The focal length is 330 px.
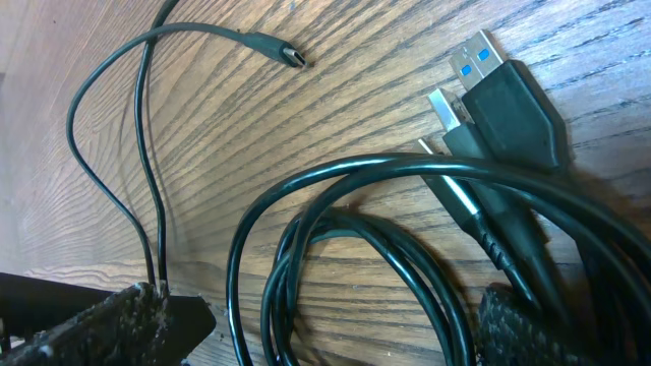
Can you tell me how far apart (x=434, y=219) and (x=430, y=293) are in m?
0.024

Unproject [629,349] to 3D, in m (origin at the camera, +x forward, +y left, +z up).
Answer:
(0.076, -0.071, -0.039)

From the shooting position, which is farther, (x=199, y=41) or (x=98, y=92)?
(x=98, y=92)

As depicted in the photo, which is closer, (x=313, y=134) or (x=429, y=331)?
(x=429, y=331)

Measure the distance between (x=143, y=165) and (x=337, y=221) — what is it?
17.8 cm

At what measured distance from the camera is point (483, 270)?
9.8 centimetres

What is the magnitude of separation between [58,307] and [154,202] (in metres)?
0.142

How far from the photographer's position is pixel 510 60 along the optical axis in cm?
8.7

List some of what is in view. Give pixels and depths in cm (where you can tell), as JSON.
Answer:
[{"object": "thin black cables", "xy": [356, 166]}, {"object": "USB plug", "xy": [510, 102], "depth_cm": 8.7}]

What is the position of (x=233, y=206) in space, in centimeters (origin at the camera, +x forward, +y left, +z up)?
(17.8, 4.8, -1.4)

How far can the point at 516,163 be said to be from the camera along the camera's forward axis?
0.285ft

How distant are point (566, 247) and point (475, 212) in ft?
0.077

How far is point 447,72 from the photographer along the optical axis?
0.334 feet

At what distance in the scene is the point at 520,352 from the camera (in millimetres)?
78

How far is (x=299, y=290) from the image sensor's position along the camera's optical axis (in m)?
0.149

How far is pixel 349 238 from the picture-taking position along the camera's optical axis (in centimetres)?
13.0

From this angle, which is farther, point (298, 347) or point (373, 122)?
point (298, 347)

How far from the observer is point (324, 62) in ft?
0.432
